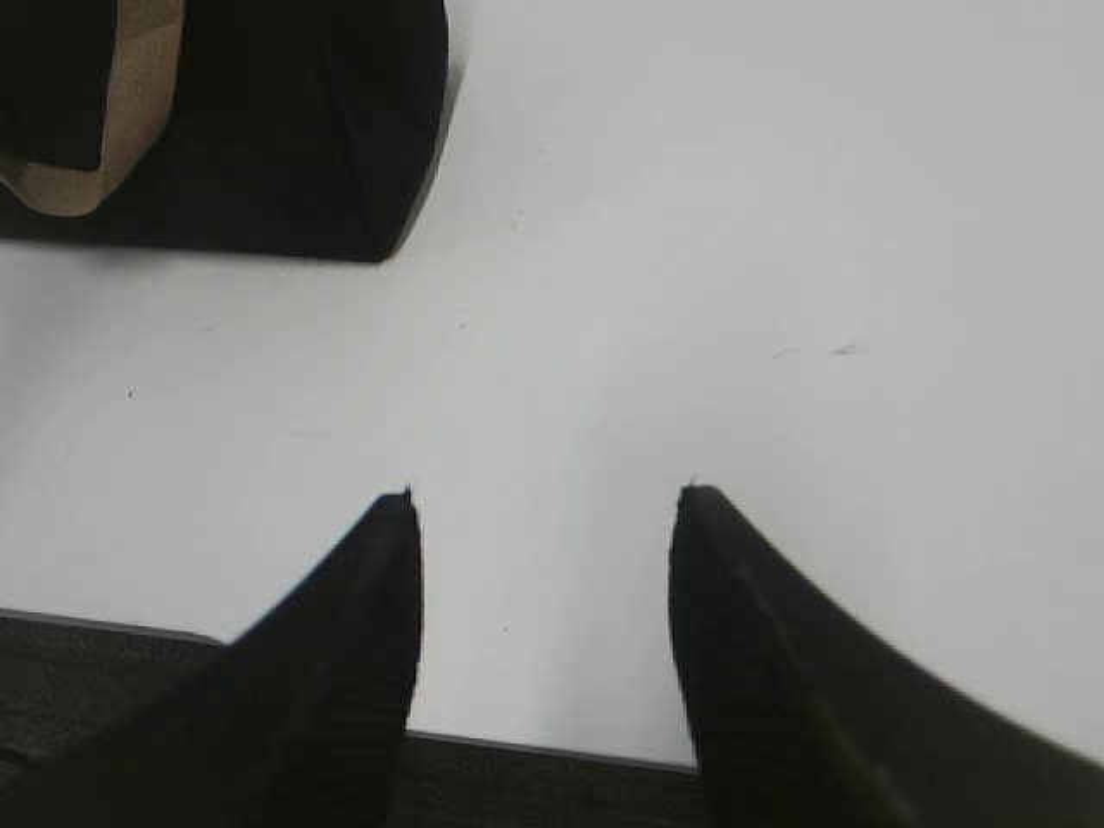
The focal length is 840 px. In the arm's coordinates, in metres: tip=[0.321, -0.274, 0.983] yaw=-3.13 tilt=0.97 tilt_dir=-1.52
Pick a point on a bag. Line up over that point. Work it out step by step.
Bag: pixel (295, 140)
Spot straight below the gripper: (573, 755)
Error right in the image ≈ -0.108 m
Error up in the image ≈ 0.229 m
Image right, in the arm's axes = (cos(yaw), sin(yaw)) = (cos(-3.13), sin(-3.13)) = (-1.000, -0.012)
Image up, in the arm's axes = (-sin(yaw), cos(yaw)) = (0.012, -1.000)
Move = error right × image right + error up × image up = -0.108 × (-1.000, -0.012) + 0.229 × (0.012, -1.000) = (0.111, -0.228) m
Target = tip + move = (0.321, -0.274) + (0.111, -0.228) = (0.432, -0.502) m
Length of the move = √(0.111² + (-0.228)²) = 0.254 m
Lined up already (within 0.02 m)? 0.254 ≥ 0.02, so no
